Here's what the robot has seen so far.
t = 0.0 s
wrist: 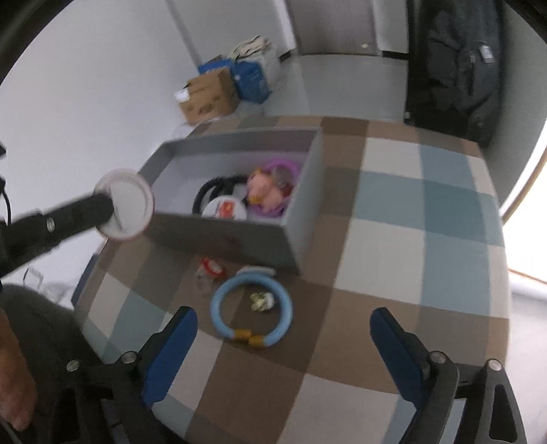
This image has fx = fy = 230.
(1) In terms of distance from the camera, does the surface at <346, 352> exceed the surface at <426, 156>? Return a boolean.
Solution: False
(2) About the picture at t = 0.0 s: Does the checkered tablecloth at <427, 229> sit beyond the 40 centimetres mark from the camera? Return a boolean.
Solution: False
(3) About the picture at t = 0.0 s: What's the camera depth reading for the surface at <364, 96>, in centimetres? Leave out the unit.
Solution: 113.0
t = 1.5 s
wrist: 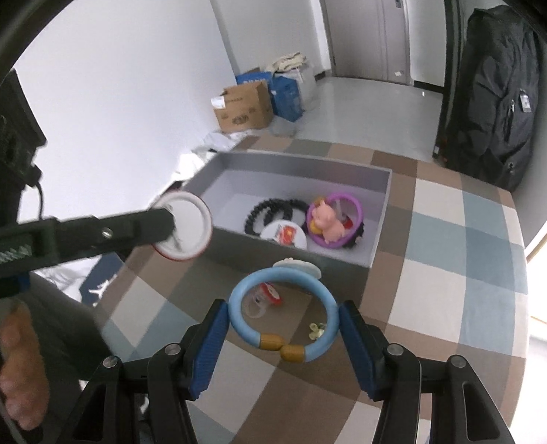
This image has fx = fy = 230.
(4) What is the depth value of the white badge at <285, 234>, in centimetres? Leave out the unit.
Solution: 19.9
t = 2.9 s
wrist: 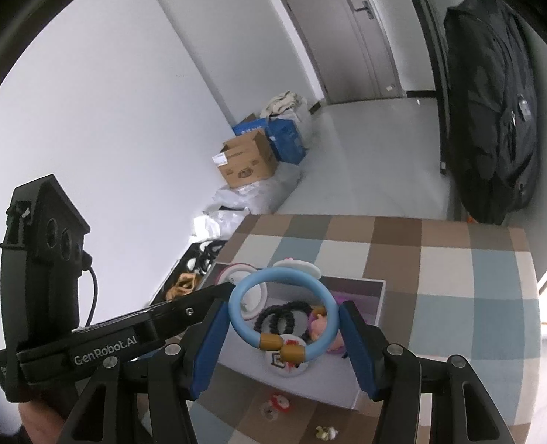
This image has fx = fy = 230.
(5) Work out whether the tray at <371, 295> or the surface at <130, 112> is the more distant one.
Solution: surface at <130, 112>
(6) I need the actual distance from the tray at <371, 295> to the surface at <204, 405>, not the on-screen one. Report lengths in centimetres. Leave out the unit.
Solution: 20.9
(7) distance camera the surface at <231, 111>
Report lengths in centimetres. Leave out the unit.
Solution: 132.3
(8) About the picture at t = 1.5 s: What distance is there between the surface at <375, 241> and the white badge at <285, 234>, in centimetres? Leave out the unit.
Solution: 9.1
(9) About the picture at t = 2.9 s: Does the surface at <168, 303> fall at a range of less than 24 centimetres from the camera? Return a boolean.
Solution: True
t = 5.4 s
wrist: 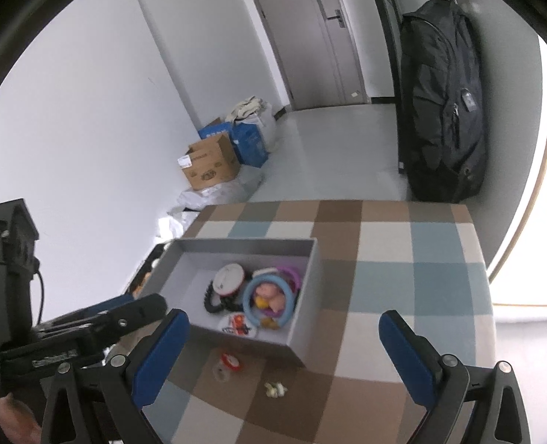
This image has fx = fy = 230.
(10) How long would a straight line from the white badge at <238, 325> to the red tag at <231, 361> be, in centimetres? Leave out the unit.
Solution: 4.0
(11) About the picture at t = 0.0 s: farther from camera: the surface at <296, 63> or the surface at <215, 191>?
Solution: surface at <296, 63>
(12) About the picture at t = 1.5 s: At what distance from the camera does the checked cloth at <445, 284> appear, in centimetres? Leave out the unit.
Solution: 14.6
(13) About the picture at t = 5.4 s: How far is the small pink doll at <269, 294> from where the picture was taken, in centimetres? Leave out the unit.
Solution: 20.8
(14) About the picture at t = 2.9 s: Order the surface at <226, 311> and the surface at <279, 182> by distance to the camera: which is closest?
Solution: surface at <226, 311>
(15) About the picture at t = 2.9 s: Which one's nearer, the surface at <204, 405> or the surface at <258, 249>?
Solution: surface at <204, 405>
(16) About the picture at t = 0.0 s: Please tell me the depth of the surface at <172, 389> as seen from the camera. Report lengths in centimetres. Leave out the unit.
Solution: 12.9
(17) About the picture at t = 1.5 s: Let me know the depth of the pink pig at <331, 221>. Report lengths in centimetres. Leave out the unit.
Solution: 18.7
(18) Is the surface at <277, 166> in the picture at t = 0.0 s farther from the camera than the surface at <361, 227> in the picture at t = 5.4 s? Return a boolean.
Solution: False
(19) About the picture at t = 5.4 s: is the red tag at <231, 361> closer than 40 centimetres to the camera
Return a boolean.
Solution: True
